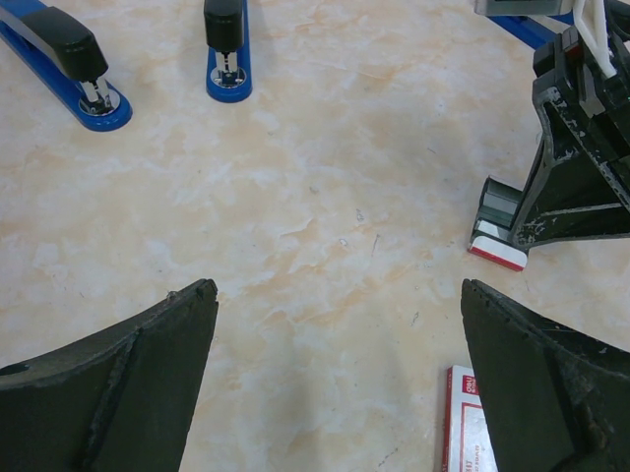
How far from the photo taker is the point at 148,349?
97 millimetres

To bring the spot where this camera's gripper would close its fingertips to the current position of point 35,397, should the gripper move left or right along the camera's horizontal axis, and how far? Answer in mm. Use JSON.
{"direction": "left", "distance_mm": 48}

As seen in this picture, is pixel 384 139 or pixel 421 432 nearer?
pixel 421 432

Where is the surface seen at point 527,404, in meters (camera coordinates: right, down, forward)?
(0.050, 0.039, 0.096)

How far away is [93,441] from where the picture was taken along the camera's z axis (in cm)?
7.6

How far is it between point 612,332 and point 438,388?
13.1 centimetres

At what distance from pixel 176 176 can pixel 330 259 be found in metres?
0.12

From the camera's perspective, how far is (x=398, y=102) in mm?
365

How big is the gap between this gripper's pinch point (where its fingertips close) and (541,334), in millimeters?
71

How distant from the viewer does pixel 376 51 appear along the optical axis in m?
0.40

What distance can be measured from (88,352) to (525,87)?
1.399ft

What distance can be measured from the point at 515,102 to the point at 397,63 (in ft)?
0.38

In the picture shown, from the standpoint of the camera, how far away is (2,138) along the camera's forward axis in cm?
31.1

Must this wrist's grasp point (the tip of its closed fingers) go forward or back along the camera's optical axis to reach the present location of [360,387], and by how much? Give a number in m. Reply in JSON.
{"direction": "forward", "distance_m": 0.092}

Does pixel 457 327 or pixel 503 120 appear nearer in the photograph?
pixel 457 327

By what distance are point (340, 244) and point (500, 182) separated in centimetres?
14.3

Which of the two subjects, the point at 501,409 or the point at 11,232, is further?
the point at 11,232

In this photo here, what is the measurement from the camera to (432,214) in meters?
0.31

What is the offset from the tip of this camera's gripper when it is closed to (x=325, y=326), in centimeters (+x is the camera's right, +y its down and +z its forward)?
(-0.1, 3.6, 10.9)

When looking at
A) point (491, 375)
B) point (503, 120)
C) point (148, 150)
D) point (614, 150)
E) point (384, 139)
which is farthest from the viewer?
point (503, 120)

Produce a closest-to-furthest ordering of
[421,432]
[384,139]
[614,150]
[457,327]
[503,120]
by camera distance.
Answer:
[614,150]
[421,432]
[457,327]
[384,139]
[503,120]

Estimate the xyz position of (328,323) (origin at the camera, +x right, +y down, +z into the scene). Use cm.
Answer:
(0.9, 5.3, 26.0)

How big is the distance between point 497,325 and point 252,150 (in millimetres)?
248

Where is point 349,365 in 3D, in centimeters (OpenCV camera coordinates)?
(2.1, 7.6, 24.7)

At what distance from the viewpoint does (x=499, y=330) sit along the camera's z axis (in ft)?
0.37

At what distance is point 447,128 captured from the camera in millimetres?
354

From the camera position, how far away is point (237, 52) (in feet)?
1.15
